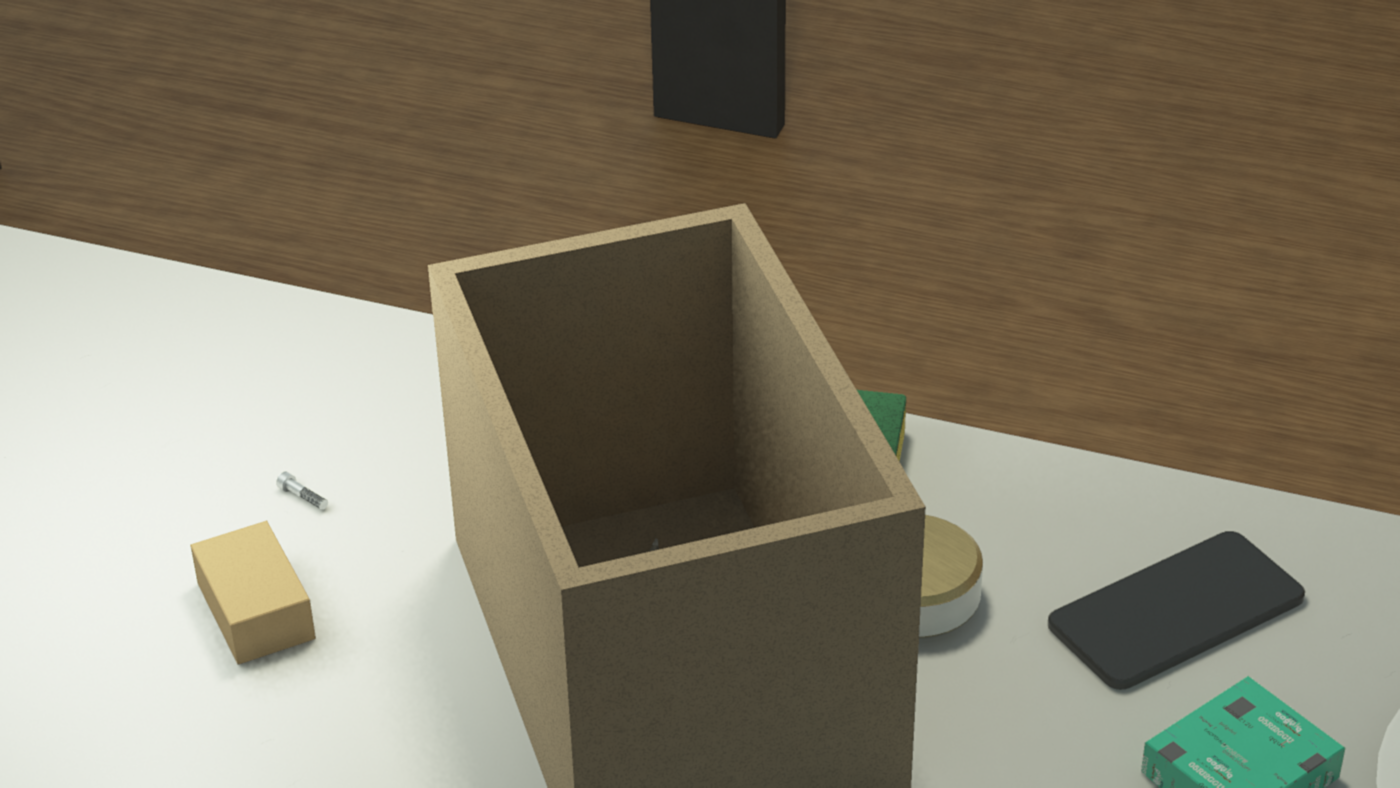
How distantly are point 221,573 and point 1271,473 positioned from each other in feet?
5.56

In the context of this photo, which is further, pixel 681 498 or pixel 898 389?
pixel 898 389

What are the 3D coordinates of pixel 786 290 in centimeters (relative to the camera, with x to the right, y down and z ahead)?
(5.1, -6.1, 151.2)

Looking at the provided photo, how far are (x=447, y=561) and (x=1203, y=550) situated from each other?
0.48m

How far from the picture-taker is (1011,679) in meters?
1.57

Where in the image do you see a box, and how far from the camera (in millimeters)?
(1243, 745), 1485 millimeters

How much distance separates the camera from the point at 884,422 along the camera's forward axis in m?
1.71

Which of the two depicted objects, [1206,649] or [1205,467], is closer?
[1206,649]

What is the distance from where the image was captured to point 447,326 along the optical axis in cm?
151.2

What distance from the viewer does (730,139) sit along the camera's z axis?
11.716 ft

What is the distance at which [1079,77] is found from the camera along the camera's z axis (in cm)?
368.4

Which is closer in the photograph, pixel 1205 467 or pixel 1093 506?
pixel 1093 506

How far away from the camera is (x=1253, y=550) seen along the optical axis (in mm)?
1643

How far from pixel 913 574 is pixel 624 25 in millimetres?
2524

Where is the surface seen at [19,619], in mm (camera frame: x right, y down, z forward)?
(-429, 142, 1623)

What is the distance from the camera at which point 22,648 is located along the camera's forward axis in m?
1.60

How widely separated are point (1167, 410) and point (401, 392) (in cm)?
150.5

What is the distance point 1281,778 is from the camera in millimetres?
1465
